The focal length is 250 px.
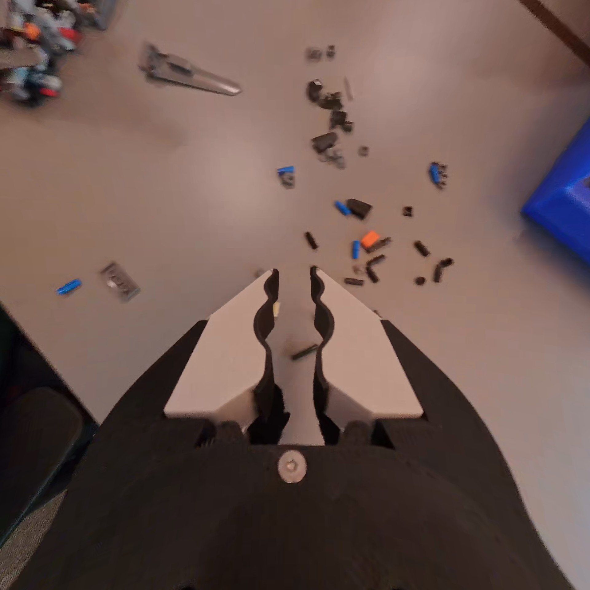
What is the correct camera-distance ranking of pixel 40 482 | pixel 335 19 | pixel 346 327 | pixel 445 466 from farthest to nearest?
pixel 335 19, pixel 40 482, pixel 346 327, pixel 445 466

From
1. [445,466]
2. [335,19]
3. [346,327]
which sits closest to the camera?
[445,466]

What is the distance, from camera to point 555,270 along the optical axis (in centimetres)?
23.0

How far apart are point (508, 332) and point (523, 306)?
29mm

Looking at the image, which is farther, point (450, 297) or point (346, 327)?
point (450, 297)

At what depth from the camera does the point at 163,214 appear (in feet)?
0.699

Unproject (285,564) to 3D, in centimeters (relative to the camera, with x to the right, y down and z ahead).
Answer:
(-0.1, 4.2, 3.8)

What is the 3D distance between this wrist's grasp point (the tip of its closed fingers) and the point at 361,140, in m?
0.168

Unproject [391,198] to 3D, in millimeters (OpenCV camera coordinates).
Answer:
(90, -89, 230)

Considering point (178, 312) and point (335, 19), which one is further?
point (335, 19)

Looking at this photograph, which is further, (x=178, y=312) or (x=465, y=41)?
(x=465, y=41)

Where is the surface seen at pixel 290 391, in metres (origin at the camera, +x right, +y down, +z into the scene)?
(-0.004, 0.078, 0.200)

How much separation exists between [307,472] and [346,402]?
2.2 centimetres

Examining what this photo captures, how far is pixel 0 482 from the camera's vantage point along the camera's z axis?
0.221 meters

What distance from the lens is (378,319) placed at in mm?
95

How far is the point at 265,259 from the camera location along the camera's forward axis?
8.43 inches

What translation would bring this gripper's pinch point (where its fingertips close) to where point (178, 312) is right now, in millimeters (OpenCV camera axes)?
(-96, 29, 51)

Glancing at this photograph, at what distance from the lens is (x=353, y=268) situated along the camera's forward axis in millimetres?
218

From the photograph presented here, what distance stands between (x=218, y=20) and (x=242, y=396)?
349 millimetres

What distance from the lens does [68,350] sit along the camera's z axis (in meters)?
0.193

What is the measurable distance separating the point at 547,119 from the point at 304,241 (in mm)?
284

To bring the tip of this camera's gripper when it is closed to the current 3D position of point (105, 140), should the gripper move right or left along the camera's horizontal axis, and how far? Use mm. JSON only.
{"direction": "left", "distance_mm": 167}

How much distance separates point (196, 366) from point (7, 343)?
31.4cm

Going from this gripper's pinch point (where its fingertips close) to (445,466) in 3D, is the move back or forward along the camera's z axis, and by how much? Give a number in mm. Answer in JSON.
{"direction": "back", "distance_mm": 99}

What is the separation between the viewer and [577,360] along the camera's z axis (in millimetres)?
219

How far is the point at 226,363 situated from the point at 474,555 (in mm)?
65

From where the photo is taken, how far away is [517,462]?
0.666 ft
